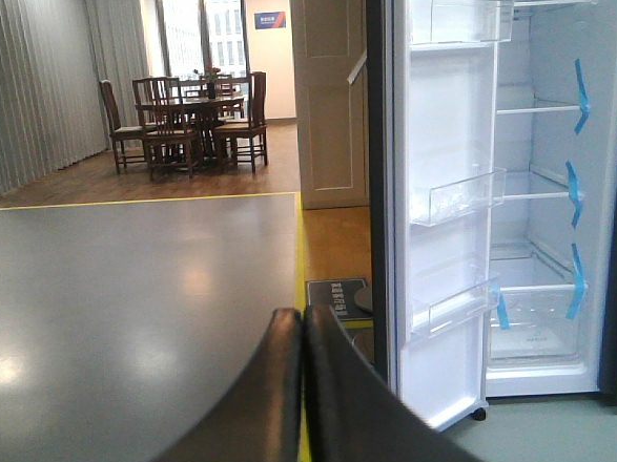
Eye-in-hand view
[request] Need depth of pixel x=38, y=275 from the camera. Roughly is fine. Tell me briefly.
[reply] Approximately 10 ft.
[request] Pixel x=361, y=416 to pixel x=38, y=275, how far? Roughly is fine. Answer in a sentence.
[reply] It comes to 11 ft.
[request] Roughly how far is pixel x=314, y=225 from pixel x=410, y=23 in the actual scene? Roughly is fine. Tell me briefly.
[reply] Just about 9 ft.
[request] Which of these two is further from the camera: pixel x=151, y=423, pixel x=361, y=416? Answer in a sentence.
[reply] My answer is pixel x=151, y=423.
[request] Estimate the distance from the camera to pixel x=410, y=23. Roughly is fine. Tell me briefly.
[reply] 3 ft.
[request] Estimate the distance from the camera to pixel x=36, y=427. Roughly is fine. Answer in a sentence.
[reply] It's roughly 5 ft from the lens.
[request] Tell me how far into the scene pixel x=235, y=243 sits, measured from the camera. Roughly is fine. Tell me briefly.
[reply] 11 ft from the camera.
